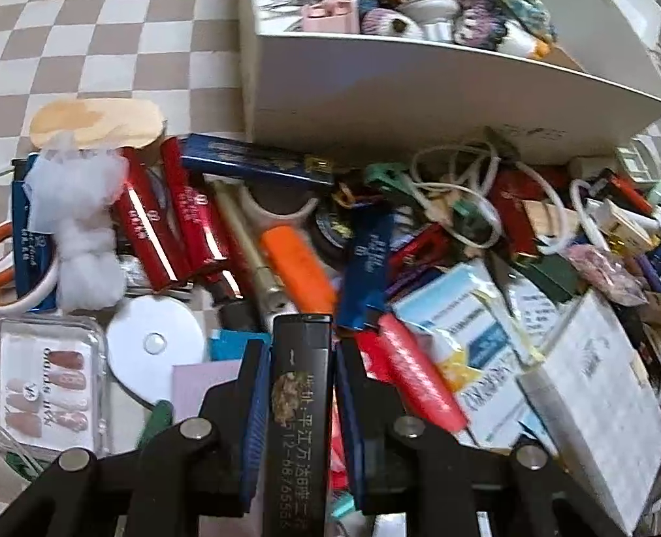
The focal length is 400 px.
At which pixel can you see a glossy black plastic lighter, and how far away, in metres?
[296,428], 0.109 metres

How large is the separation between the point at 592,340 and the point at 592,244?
7.5cm

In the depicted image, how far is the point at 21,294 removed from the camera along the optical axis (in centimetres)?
16.0

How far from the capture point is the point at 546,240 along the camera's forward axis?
0.254 meters

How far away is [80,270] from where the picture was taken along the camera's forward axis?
0.162 meters

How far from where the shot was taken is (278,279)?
0.197m

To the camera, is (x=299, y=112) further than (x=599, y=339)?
No

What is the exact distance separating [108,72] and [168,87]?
0.048m

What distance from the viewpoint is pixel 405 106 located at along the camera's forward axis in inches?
7.48

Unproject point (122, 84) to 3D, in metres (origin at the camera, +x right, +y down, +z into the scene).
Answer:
(-0.141, -0.125, 0.227)

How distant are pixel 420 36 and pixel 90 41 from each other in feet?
0.805

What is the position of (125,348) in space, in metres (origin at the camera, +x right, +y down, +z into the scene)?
(-0.101, 0.041, 0.178)

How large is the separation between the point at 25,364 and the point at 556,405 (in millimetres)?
279

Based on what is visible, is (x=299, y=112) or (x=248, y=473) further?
(x=299, y=112)

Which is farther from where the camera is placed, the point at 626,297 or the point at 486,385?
the point at 626,297

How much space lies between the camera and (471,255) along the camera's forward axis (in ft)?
0.768

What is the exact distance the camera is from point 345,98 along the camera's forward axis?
0.580 ft

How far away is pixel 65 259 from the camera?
0.160m
